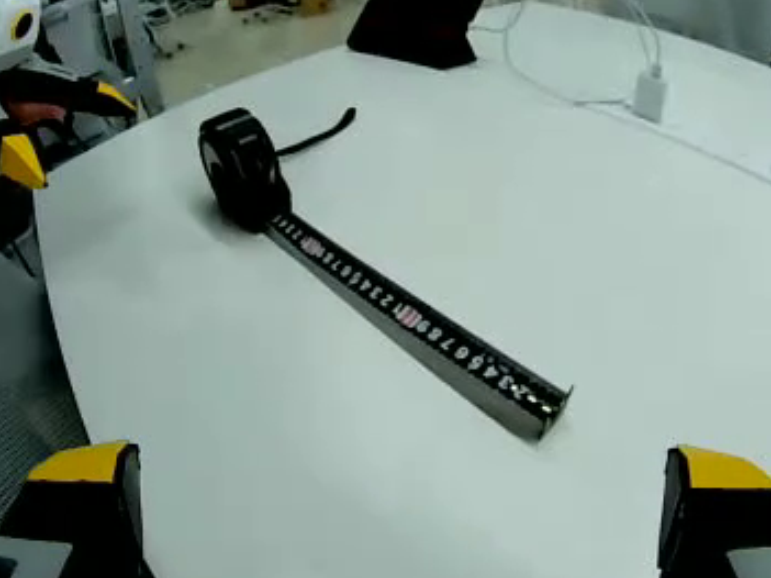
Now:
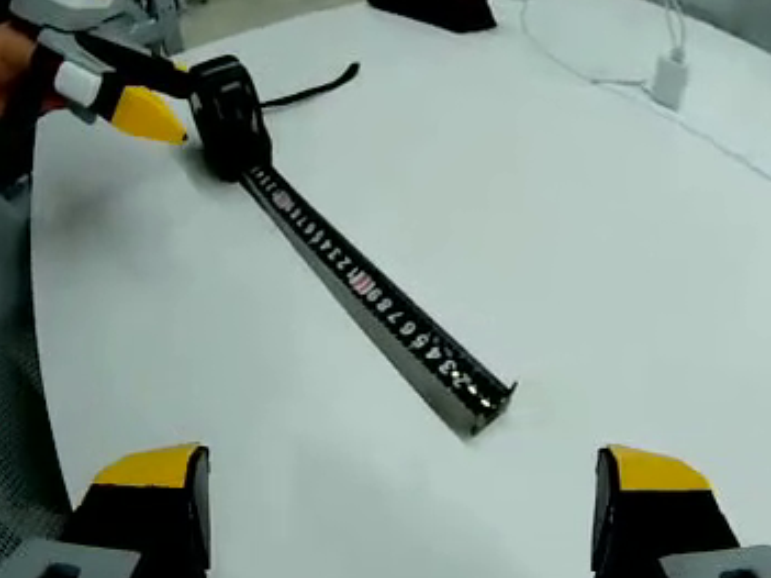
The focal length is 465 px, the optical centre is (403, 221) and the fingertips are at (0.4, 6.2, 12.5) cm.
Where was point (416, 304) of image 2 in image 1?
[466, 329]
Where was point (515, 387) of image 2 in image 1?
[571, 391]
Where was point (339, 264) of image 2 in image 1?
[382, 302]
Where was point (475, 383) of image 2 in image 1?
[534, 393]
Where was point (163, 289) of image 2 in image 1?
[199, 336]
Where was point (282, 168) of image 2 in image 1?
[304, 214]
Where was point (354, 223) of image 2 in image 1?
[379, 256]
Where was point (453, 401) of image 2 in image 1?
[517, 410]
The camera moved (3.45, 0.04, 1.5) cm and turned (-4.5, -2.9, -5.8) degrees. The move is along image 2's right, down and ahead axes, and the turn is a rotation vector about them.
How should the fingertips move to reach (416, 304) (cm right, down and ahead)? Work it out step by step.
In image 1: (466, 329)
Lens distortion: small
With the camera's turn undone = (466, 329) rotated by (4.5, 2.9, 5.8) degrees = (480, 299)
Disparity in x = 480 - 416 = 64 px
Pixels from centre = 480 - 403 = 77 px
Depth = (focal length · move right - pixels from centre · move ahead) / disparity = (465 · 3.45 - 77 · 1.5) / 64 = (1604.25 - 115.5) / 64 = 1488.75 / 64 = 23.3 cm
Right of the camera = (x - centre x) · depth / focal length = (416 - 403) · 23.3 / 465 = 0.7 cm
Down from the camera = (y - centre y) · depth / focal length = (304 - 221) · 23.3 / 465 = 4.2 cm
Offset = (right, down, depth) - fingertips = (0.7, 4.2, 23.3) - (0.4, 6.2, 12.5) = (0.3, -2.0, 10.8) cm
Would closing now pinch that exact spot? no
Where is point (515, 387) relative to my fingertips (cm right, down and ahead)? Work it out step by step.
In image 1: (571, 391)
Lens distortion: too large to triangulate
Depth ≈ 19.4 cm
Right of the camera ≈ 5.0 cm
Down from the camera ≈ 7.4 cm
Offset = (right, down, depth) - fingertips = (5.0, 7.4, 19.4) - (0.4, 6.2, 12.5) = (4.6, 1.2, 6.9) cm
Would closing now pinch that exact spot? no
